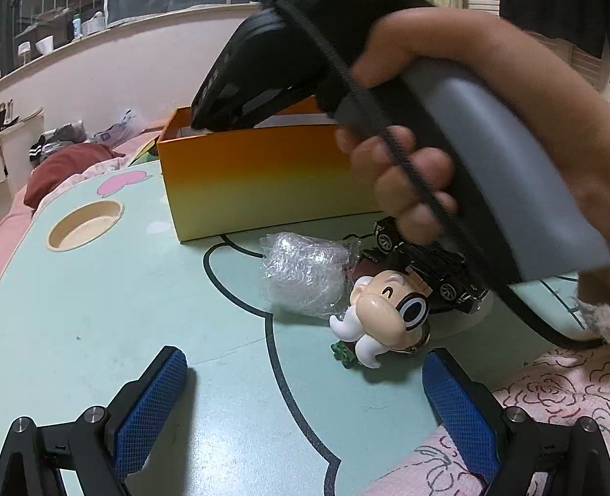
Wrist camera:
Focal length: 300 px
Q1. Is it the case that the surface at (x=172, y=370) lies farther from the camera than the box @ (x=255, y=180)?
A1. no

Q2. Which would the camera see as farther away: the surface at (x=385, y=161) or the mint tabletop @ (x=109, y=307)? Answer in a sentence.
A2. As for the surface at (x=385, y=161) and the mint tabletop @ (x=109, y=307), the farther away is the mint tabletop @ (x=109, y=307).

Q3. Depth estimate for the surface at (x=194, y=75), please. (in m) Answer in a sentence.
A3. Seen from the camera, the surface at (x=194, y=75) lies at a depth of 1.135 m.

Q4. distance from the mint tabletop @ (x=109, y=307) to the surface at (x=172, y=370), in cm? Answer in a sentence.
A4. As the crow flies, the mint tabletop @ (x=109, y=307) to the surface at (x=172, y=370) is 8.1 cm.

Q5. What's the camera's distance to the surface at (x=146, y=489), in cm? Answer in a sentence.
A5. From the lens, the surface at (x=146, y=489) is about 7.5 cm away.

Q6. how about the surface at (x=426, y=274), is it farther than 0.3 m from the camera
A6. no

